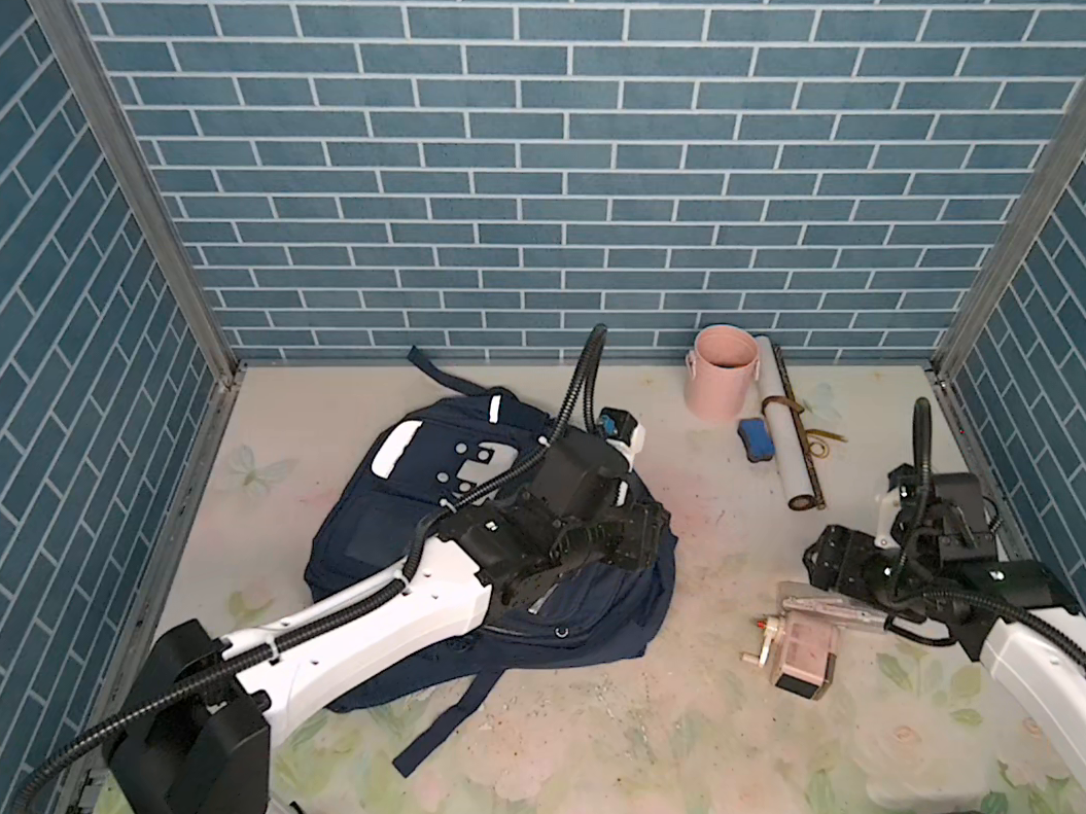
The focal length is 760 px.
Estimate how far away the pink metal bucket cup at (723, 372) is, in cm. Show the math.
Opposite edges: (723, 323), (723, 420)
Physical span: about 14.8 cm
Span in pixels = 420 - 323 = 97 px
Distance from the camera = focal length * physical span / span in pixels = 760 * 14.8 / 97 = 116.0 cm
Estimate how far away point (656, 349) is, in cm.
125.7
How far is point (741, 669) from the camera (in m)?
0.912
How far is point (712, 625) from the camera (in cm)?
94.7
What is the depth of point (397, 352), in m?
1.242
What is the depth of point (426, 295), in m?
1.168
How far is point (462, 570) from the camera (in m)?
0.551
